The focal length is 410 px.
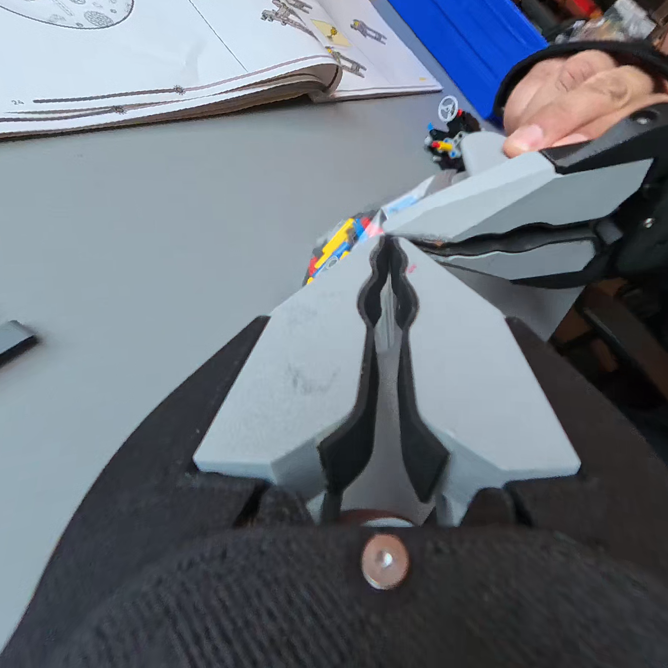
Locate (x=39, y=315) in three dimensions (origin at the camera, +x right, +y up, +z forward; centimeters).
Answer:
(-10.2, 0.9, 16.1)

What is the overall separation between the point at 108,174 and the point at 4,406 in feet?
0.360

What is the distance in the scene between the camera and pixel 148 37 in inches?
9.24

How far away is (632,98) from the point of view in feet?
0.476

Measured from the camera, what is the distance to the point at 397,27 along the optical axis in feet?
1.687

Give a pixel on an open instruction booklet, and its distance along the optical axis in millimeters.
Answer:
[116, 4], 233 millimeters

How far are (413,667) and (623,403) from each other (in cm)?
59.5

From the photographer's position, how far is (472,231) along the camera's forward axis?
0.141 metres

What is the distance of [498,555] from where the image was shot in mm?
52

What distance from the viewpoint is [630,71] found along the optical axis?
14.8cm

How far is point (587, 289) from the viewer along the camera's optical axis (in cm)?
49.0

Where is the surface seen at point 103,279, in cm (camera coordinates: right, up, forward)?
(-9.0, 2.5, 17.7)

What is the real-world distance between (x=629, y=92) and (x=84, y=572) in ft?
0.731

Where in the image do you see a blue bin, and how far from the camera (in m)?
[455,14], 0.487 m

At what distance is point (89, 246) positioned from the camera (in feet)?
0.591

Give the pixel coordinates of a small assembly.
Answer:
(450, 138)
